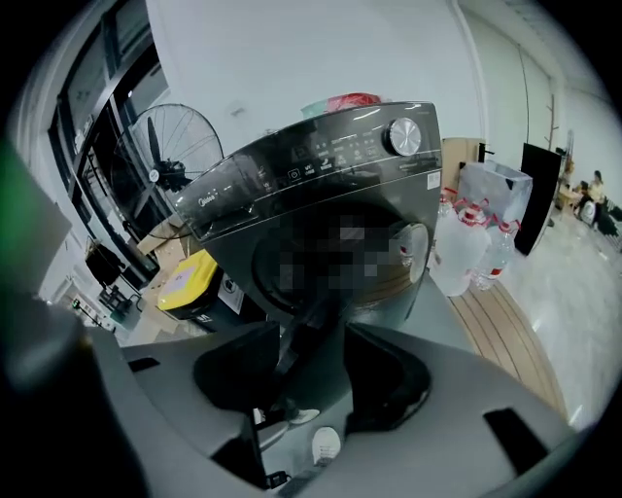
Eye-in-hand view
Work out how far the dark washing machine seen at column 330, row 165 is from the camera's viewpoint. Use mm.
216 mm.
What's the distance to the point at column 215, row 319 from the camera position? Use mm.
614 mm or so.
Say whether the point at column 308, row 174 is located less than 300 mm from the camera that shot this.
Yes
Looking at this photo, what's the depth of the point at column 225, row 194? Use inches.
9.6 in.
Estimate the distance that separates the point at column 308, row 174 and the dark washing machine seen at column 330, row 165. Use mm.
About 39 mm.
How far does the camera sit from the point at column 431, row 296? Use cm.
Looks like 70.6 cm.
